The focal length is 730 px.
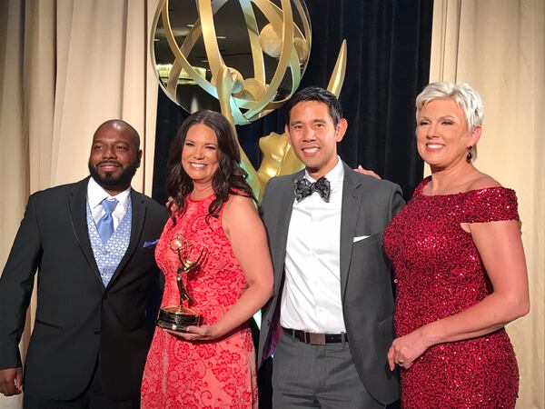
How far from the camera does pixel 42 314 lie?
272 centimetres

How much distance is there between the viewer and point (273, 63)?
12.5ft

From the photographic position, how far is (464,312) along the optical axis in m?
2.08

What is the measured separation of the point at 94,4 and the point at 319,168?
2408mm

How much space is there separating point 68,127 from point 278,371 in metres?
2.37

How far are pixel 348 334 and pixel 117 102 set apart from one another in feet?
8.16

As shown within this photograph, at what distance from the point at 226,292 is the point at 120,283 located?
483 mm

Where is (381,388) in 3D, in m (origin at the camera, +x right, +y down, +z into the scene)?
(0.36, 0.61, 2.43)

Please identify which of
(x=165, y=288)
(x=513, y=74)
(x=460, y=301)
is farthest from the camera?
(x=513, y=74)

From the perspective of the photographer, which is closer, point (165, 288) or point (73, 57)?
point (165, 288)

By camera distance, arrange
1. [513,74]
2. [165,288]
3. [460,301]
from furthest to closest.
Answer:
1. [513,74]
2. [165,288]
3. [460,301]

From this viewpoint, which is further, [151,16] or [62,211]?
[151,16]

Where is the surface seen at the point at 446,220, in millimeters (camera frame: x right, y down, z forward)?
(509, 47, 2141)

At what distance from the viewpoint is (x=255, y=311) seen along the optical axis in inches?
94.8

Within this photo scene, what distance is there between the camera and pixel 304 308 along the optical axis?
248cm

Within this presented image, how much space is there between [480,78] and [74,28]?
7.68ft

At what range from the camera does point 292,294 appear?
8.28ft

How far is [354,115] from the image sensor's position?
13.4ft

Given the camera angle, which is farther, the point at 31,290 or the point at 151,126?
the point at 151,126

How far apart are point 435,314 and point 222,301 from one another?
2.31 feet

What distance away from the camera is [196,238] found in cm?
246

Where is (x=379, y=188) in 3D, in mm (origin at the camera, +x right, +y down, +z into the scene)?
(370, -55, 2539)

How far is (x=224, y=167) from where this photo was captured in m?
2.54
